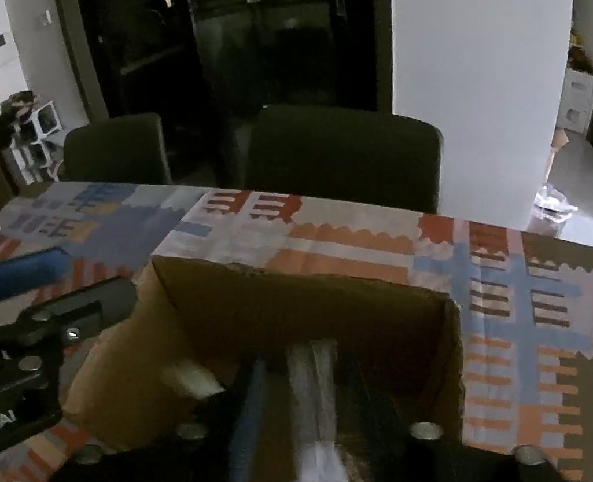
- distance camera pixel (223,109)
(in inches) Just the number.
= 60.6
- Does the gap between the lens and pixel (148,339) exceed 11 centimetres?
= Yes
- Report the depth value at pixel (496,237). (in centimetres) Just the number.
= 46.9
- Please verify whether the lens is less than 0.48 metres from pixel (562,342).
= Yes
